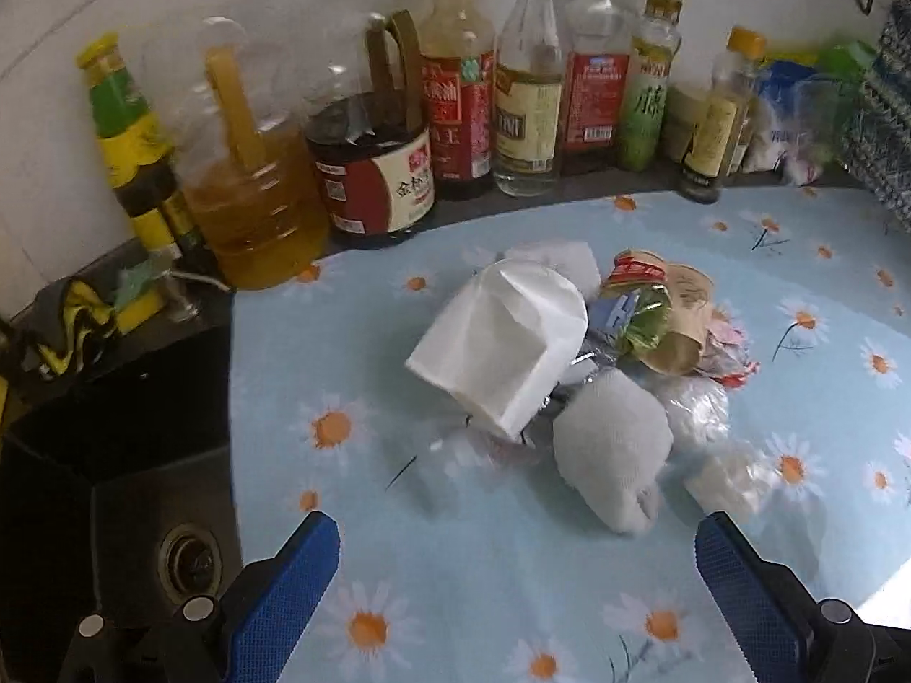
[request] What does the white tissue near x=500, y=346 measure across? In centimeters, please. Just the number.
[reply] 7.1
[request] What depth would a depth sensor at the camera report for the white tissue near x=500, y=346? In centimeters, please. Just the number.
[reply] 22.2
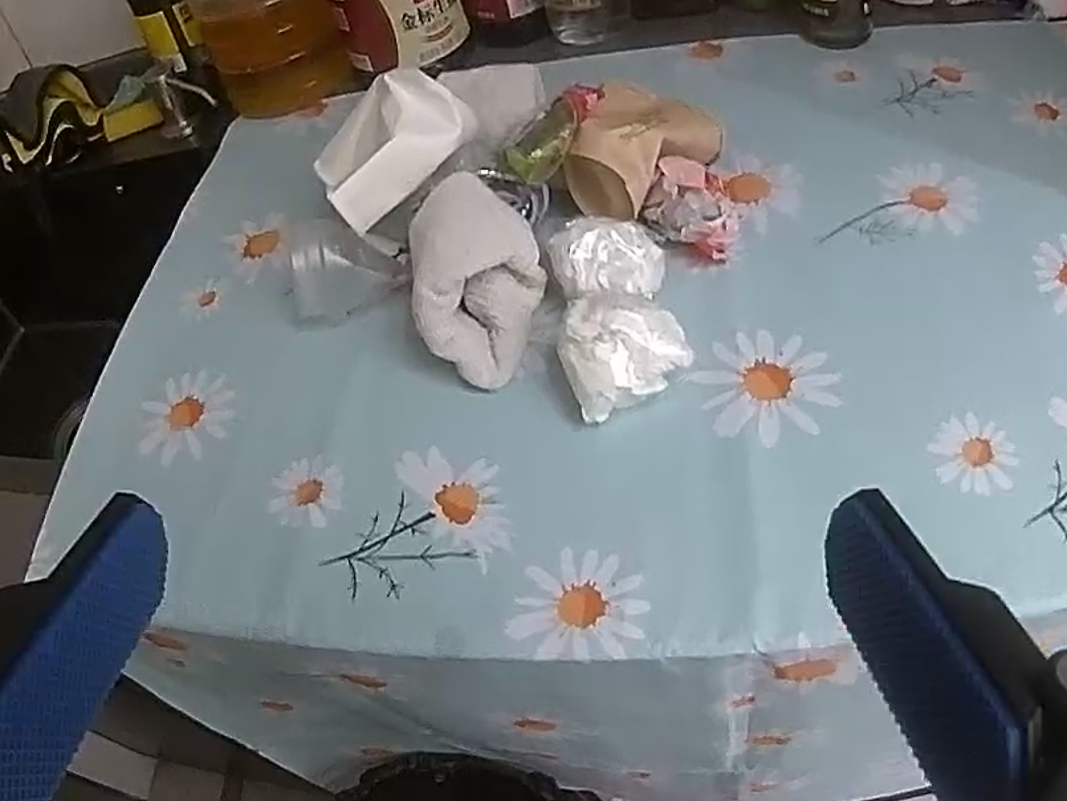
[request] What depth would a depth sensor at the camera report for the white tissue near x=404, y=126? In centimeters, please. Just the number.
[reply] 40.7
